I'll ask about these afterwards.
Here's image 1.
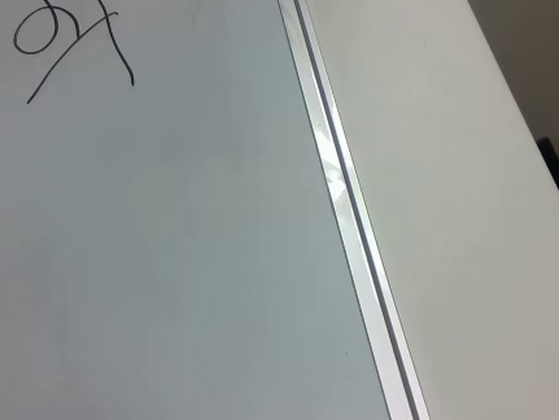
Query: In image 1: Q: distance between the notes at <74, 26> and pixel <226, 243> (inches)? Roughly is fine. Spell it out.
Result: eight inches
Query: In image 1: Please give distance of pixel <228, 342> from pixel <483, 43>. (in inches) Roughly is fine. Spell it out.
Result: eleven inches
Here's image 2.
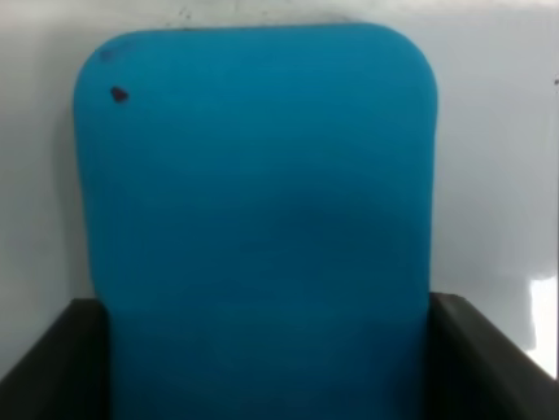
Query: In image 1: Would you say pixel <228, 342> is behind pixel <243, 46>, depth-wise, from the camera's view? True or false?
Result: false
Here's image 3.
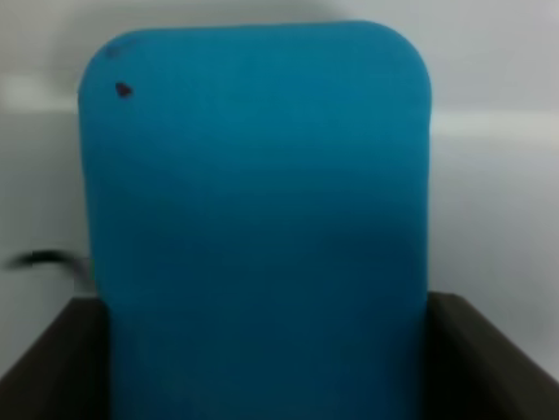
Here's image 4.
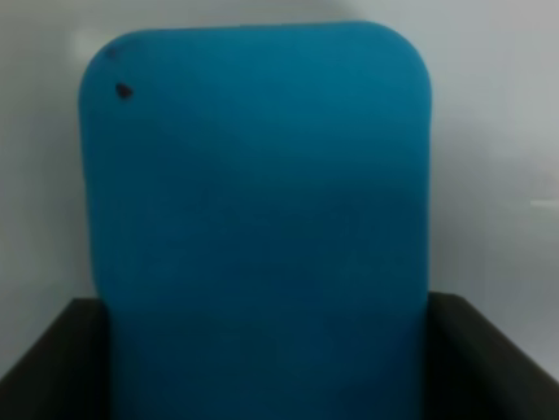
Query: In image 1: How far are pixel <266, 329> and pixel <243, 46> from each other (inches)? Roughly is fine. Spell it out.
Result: nine inches
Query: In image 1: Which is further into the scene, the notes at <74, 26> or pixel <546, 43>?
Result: pixel <546, 43>
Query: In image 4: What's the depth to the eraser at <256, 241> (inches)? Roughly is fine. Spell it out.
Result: five inches
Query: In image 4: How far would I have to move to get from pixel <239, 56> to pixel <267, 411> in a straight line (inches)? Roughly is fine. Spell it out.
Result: two inches
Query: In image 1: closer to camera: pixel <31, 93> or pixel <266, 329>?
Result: pixel <266, 329>
